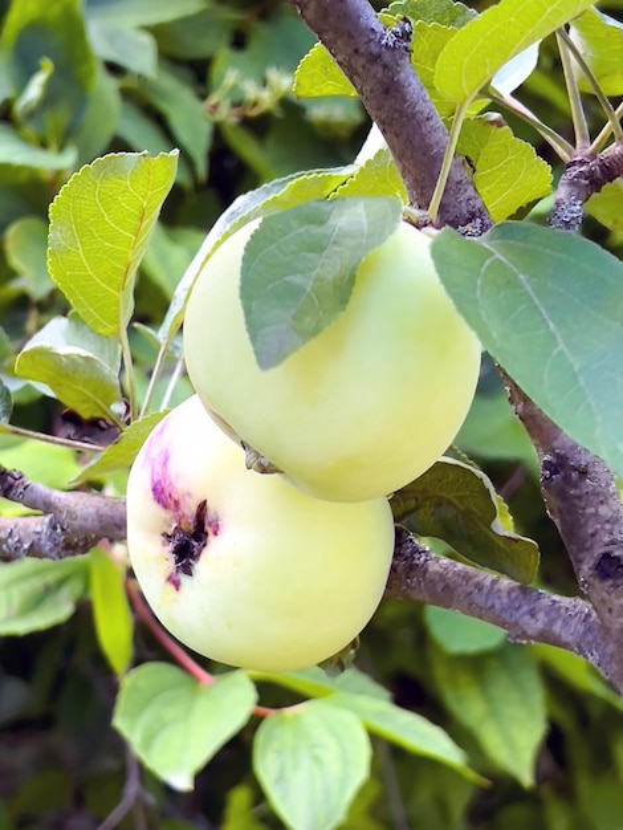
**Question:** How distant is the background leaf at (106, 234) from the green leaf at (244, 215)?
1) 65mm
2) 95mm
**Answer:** 1)

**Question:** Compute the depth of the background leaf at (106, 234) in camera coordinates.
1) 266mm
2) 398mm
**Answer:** 2)

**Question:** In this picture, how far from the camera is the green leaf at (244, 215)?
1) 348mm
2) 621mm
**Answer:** 1)

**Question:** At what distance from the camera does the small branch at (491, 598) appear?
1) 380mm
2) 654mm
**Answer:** 1)

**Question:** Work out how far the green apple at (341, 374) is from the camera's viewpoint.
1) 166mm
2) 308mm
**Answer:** 2)

